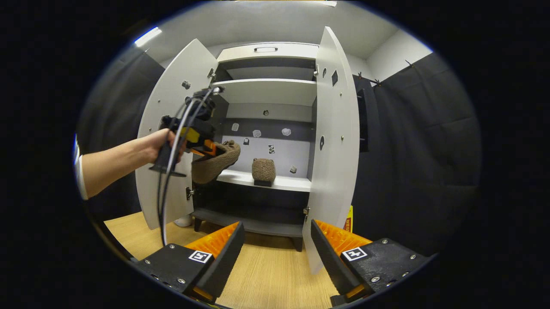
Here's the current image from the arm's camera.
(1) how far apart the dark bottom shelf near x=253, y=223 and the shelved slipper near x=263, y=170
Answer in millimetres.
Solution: 254 mm
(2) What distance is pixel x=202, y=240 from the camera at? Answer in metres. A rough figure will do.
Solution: 0.09 m
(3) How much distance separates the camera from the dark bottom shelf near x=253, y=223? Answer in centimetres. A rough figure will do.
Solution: 46 cm
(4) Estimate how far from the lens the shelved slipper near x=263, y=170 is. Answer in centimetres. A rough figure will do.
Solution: 40 cm
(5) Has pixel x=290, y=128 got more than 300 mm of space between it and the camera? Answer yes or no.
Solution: Yes
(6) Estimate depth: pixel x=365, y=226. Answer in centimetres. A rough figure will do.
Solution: 76 cm
